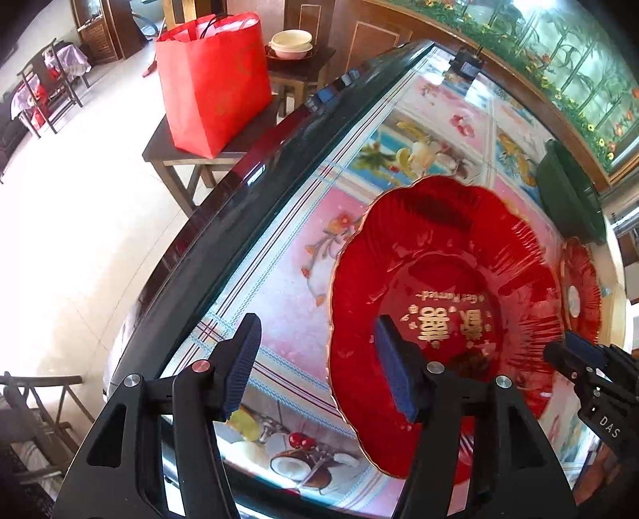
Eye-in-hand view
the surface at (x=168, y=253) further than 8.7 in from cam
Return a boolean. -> false
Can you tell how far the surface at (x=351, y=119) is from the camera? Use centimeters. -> About 21.5 cm.
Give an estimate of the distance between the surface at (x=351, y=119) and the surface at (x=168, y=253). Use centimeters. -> roughly 20.6 cm
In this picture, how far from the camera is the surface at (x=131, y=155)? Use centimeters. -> 100.6 cm.
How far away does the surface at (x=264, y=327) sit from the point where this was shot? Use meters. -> 0.147 m.
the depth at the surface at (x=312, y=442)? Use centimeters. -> Close to 12.0 cm.
